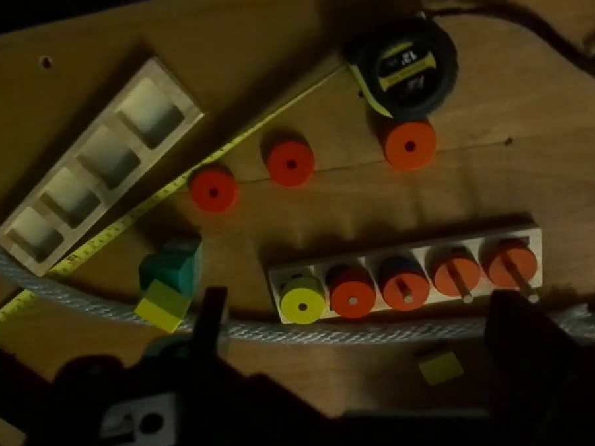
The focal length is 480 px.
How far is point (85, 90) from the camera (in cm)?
38.0
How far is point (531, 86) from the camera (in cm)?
34.0
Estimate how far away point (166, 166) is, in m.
0.40
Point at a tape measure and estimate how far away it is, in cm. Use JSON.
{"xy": [403, 60], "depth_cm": 31.1}
